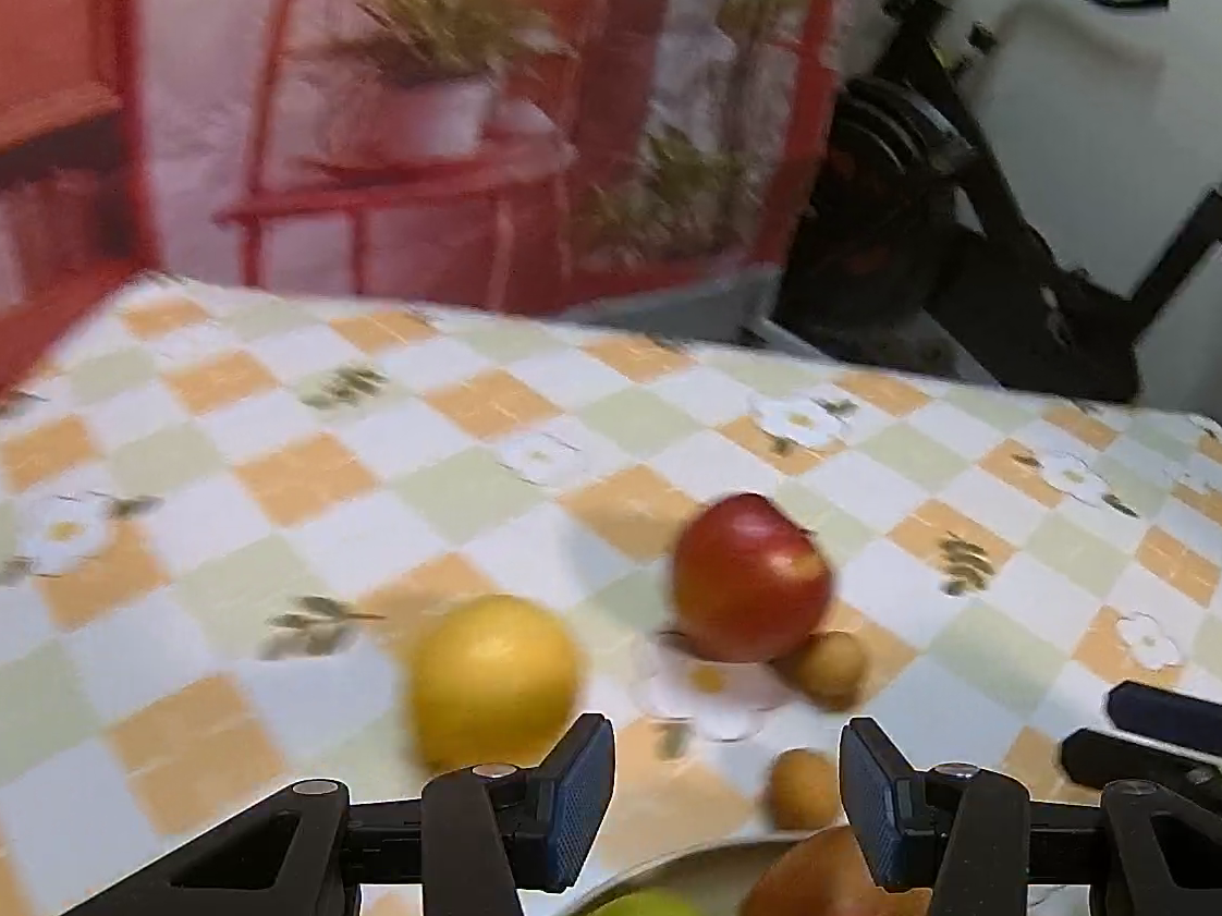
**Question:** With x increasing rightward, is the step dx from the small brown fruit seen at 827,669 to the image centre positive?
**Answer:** no

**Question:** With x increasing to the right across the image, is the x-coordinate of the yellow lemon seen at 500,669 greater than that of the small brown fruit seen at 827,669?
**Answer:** no

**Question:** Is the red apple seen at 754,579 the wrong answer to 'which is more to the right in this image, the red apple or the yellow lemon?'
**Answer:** no

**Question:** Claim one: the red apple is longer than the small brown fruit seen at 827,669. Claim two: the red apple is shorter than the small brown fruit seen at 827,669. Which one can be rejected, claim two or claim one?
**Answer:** claim two

